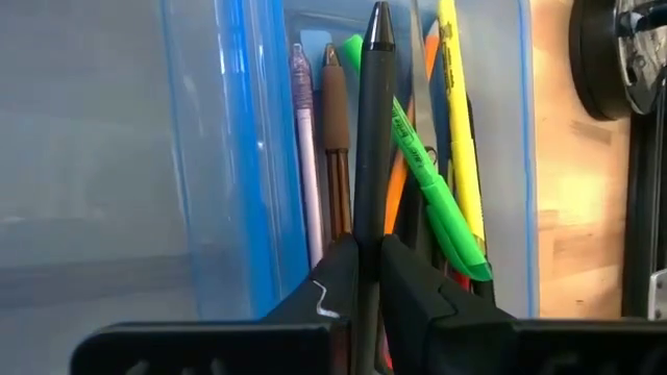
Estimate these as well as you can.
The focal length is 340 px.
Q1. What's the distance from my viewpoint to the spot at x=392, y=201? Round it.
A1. Roughly 17 cm.

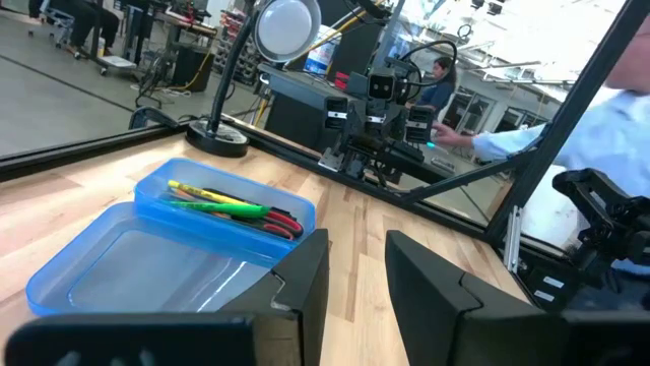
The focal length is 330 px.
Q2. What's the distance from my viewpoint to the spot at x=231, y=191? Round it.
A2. Roughly 46 cm.

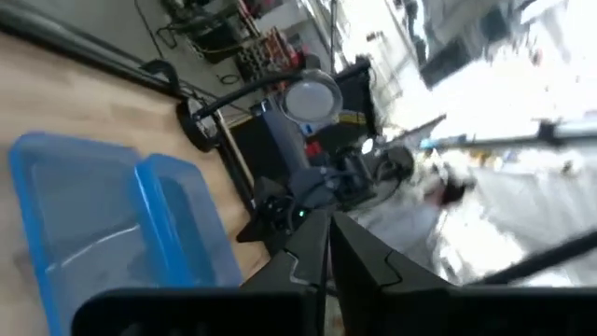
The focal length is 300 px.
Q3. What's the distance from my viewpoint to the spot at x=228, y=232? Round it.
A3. Roughly 54 cm.

